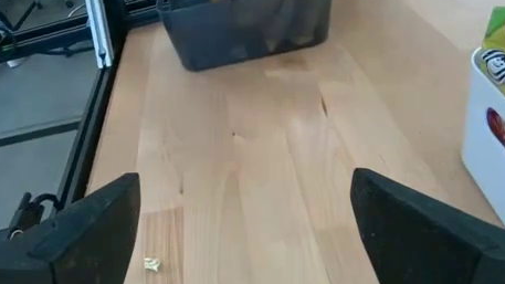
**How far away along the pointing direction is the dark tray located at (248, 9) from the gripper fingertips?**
31.4 centimetres.

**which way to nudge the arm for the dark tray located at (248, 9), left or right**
Right.

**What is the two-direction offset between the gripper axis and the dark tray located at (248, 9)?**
Right by 3.2 centimetres and up by 4.3 centimetres.

